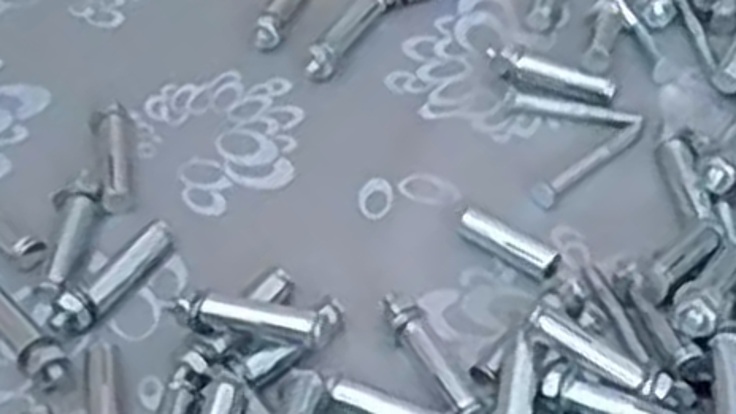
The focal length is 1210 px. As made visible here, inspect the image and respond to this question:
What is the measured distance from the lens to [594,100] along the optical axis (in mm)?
481

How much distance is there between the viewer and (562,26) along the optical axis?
20.47 inches

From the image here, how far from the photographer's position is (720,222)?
43.1 centimetres

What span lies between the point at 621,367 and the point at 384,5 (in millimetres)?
217

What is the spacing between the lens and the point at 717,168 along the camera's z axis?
17.17 inches

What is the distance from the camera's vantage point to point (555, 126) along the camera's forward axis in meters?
0.481

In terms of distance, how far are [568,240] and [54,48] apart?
0.239 m

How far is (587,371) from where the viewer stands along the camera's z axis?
1.270 ft

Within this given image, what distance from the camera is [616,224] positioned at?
0.448 metres

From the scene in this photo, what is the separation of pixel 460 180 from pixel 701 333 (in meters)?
0.124

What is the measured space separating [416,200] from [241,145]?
2.98 inches

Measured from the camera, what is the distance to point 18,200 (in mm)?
458

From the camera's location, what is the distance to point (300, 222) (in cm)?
45.5

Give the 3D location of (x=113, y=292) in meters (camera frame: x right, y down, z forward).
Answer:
(-0.089, 0.030, 0.428)

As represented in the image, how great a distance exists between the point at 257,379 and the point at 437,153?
0.420ft

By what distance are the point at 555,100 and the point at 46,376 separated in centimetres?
22.3

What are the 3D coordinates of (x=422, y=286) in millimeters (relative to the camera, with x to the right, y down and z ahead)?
(20, 28, 430)

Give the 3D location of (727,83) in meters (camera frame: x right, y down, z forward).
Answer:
(0.144, -0.050, 0.482)
